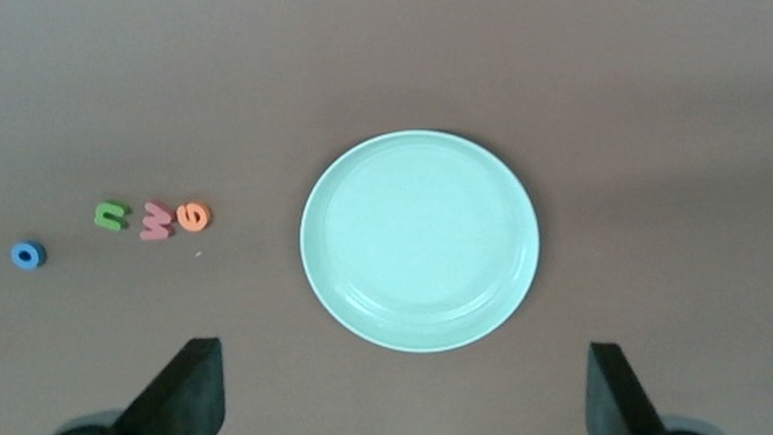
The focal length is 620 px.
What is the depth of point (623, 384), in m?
0.125
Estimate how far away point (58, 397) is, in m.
0.591
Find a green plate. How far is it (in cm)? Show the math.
Position in the image: (420, 243)
Edges: (300, 241), (539, 241)
Size in pixels = 539 - 300 = 239 px
Actual size ≈ 20.0 cm
Depth = focal length * actual size / size in pixels = 620 * 20.0 / 239 = 51.9 cm
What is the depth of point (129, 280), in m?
0.560
